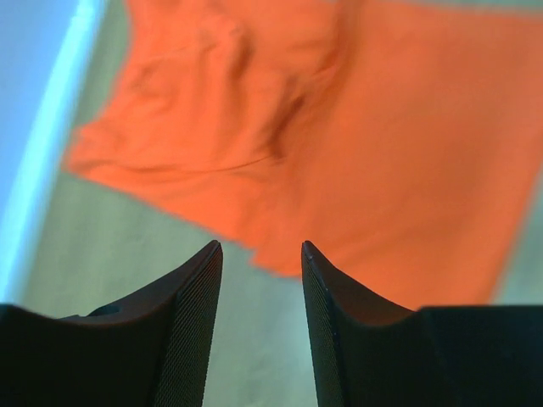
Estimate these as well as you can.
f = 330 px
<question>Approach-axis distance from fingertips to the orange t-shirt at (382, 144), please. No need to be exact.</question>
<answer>~13 cm</answer>
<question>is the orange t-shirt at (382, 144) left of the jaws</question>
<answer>No</answer>
